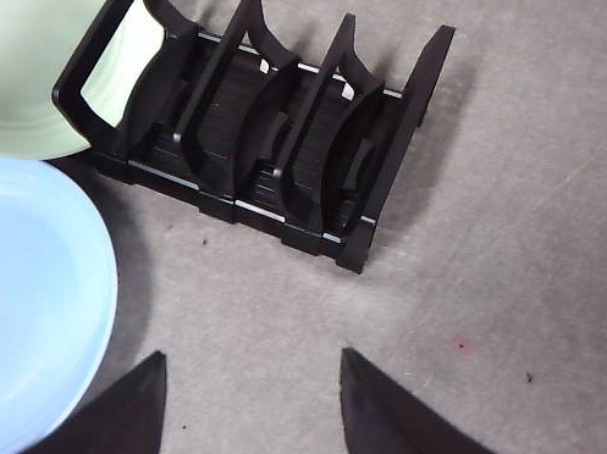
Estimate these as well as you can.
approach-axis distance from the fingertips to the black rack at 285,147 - 16.2 centimeters
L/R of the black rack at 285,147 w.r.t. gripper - right
